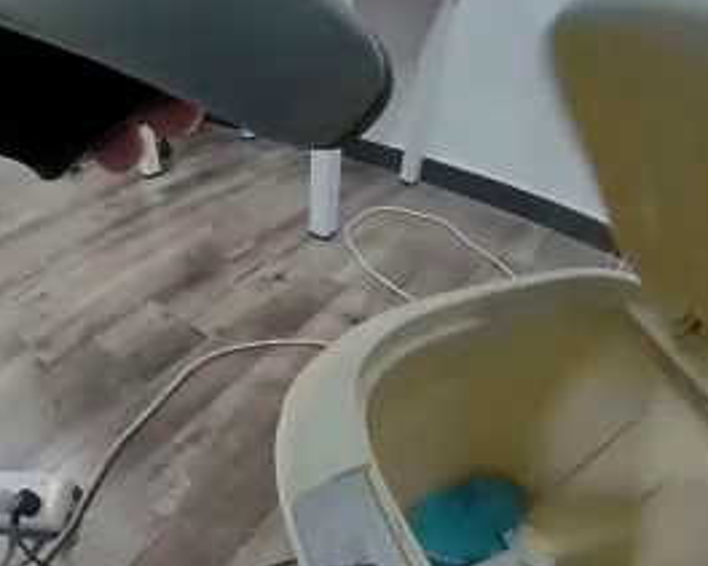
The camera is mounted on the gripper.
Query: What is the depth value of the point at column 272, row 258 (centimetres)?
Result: Depth: 101.1 centimetres.
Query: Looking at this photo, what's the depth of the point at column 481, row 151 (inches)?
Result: Close to 52.8 inches.
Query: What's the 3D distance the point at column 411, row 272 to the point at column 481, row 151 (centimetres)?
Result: Roughly 59.8 centimetres in a straight line.
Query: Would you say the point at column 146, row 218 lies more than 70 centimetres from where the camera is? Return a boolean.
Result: true
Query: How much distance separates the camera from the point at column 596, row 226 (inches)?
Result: 47.9 inches.
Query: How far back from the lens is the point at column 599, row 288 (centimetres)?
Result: About 24.4 centimetres.
